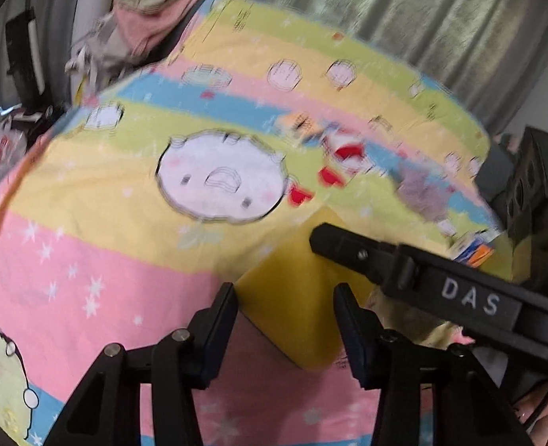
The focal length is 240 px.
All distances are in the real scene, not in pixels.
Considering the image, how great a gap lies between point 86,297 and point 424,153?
74.1 cm

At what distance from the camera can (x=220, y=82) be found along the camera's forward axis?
41.1 cm

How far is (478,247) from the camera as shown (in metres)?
0.269

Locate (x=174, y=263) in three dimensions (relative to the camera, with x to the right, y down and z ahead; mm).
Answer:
(-76, 30, 173)

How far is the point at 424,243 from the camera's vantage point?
0.294m

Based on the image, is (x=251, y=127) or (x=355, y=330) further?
(x=251, y=127)

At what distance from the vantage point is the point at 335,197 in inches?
11.37

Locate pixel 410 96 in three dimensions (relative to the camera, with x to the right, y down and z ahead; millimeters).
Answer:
(366, -350, 523)

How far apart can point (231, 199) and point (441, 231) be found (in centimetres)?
33.6

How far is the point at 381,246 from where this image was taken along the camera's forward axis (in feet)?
0.319

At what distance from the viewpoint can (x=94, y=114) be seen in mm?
238

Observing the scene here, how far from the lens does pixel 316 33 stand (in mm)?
445

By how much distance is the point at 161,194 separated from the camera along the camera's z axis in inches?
8.20

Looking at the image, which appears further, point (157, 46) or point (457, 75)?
point (457, 75)

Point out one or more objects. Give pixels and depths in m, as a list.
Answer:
- bedsheet (91, 254): 0.148 m

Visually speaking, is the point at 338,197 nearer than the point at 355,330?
No

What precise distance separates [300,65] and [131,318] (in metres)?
0.568

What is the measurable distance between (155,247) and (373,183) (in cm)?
30.5
